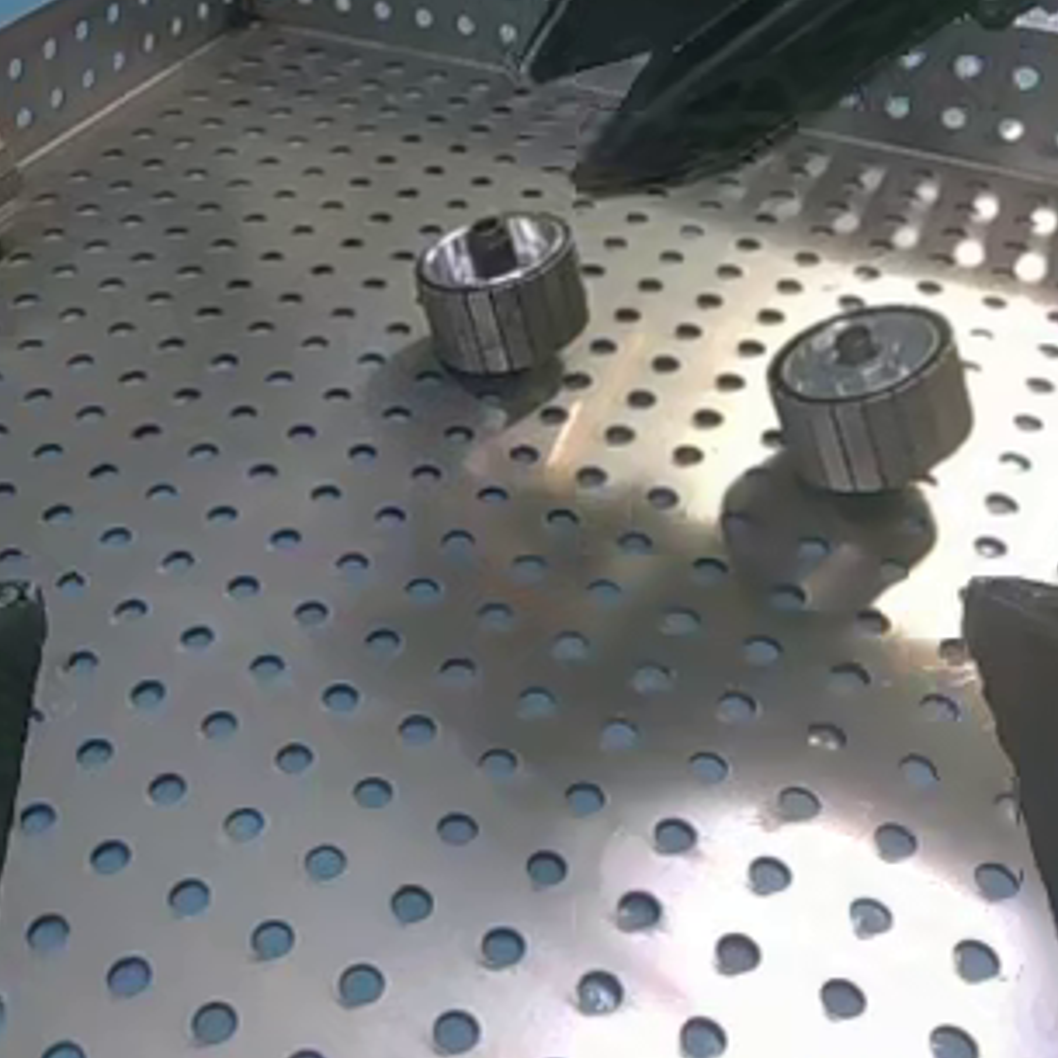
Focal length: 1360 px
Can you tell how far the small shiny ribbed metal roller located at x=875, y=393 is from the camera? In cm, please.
25
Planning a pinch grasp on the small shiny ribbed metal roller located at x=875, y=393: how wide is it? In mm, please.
33
